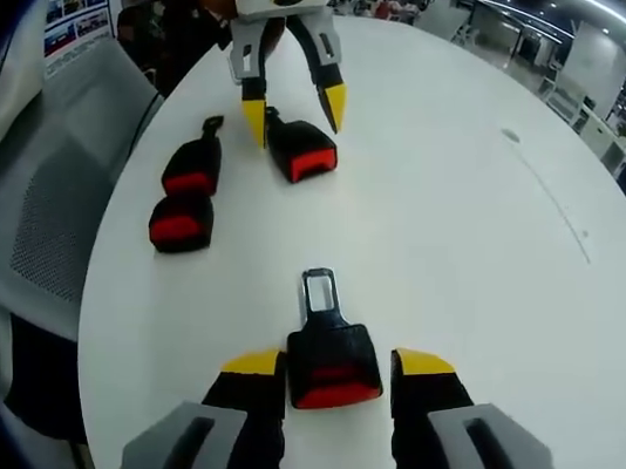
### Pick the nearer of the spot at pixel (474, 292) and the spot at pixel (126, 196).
the spot at pixel (474, 292)

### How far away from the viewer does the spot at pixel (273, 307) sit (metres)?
0.161 metres

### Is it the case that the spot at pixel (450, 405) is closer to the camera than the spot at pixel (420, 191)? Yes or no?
yes

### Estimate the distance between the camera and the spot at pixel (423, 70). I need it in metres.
0.411 metres

